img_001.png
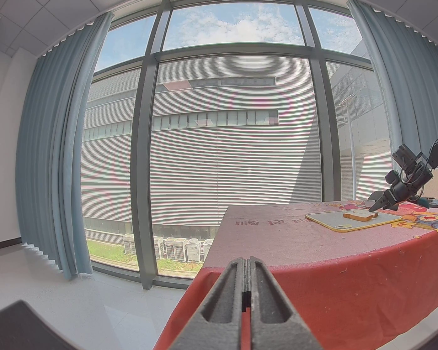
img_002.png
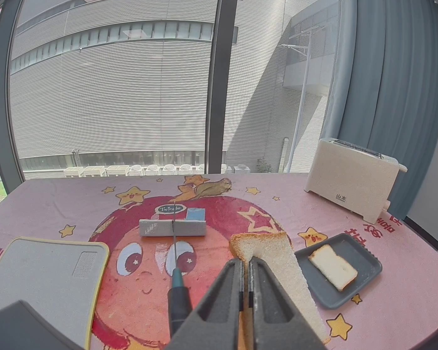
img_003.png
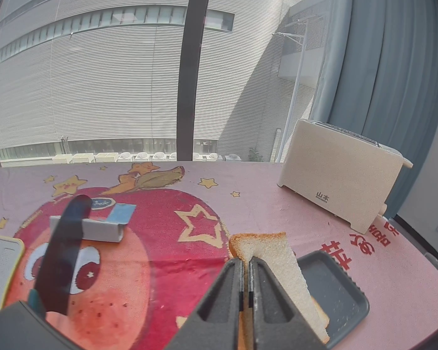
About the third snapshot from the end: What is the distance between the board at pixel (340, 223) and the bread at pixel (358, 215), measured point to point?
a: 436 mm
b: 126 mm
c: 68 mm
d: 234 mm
c
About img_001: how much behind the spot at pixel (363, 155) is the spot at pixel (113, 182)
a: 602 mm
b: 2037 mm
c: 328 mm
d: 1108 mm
c
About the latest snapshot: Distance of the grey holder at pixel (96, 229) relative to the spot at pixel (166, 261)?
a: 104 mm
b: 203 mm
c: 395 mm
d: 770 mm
a
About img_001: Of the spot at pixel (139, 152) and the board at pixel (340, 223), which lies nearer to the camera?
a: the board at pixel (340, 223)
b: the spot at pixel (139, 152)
a
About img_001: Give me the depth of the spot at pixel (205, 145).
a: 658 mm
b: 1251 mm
b
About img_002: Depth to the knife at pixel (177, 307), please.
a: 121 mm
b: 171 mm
a
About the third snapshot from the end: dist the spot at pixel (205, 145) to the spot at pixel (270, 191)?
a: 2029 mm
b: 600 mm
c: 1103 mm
b
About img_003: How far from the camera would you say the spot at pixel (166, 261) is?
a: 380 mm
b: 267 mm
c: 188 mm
c
